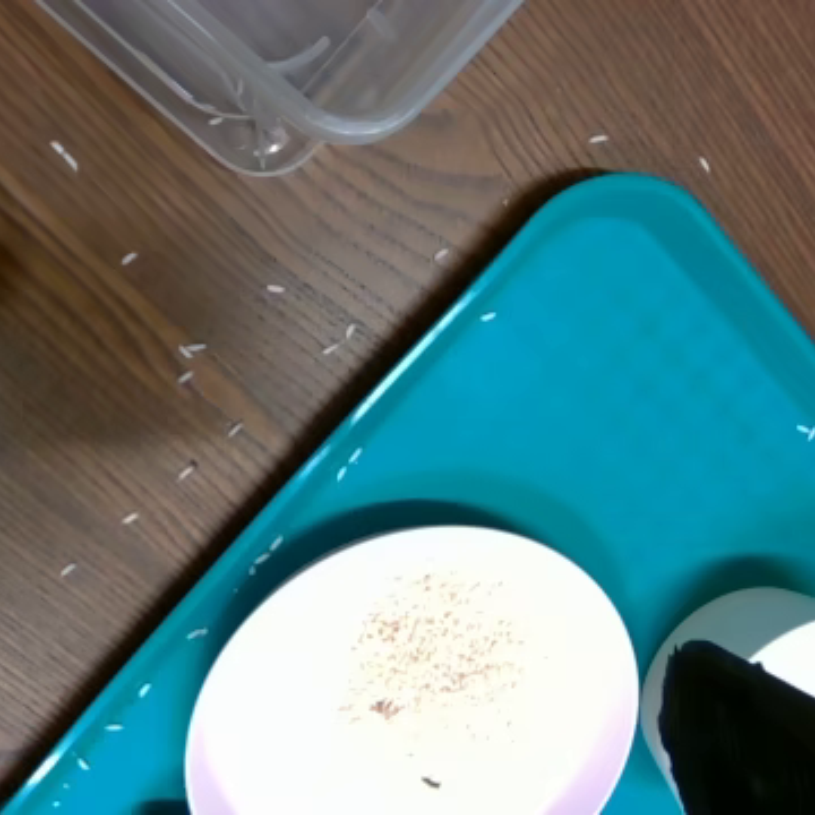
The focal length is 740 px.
Which side of the fingers is the tray seen at (x=616, y=415) on, and how far over? Answer: 12 centimeters right
Project the fingertip-to-tray seen at (x=616, y=415) vector onto the approach axis: how long is it? Answer: 19 centimeters
